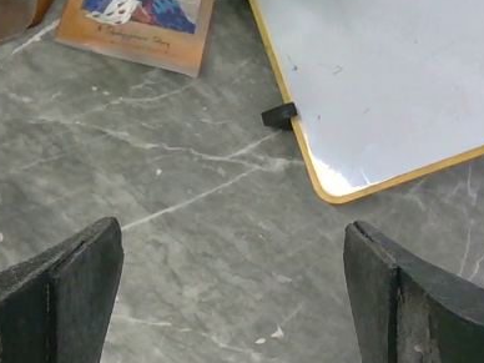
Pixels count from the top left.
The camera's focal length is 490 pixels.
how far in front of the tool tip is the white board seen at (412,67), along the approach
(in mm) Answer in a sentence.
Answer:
Depth-wise, along the approach, the white board seen at (412,67) lies in front of the fingers by 249 mm.
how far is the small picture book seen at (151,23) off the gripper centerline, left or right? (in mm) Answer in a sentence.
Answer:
Seen from the wrist camera, the small picture book seen at (151,23) is offset from the fingertips by 90 mm to the left.
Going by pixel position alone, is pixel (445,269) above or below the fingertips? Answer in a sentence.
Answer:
In the photo, pixel (445,269) is below the fingertips.
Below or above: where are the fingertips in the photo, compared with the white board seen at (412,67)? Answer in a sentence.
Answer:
The fingertips appear below the white board seen at (412,67) in the photo.
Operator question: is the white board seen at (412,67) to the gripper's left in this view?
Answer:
no
